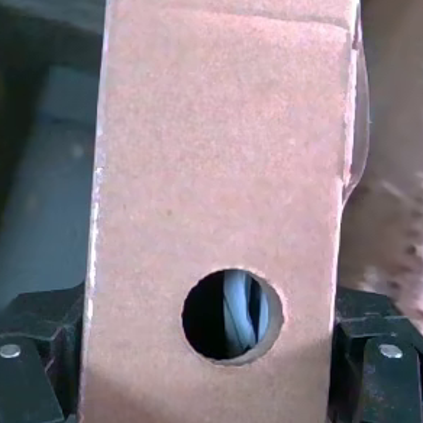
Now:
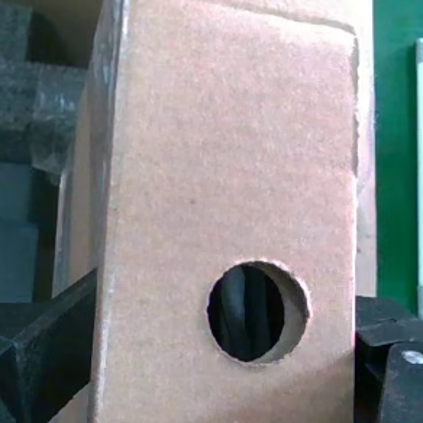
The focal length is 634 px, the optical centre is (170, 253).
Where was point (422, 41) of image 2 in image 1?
out of view
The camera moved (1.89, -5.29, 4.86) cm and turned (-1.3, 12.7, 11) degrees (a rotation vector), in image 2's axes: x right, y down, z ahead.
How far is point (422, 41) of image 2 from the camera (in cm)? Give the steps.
In image 1: out of view, so can't triangulate
Depth by eye ≈ 125.1 cm
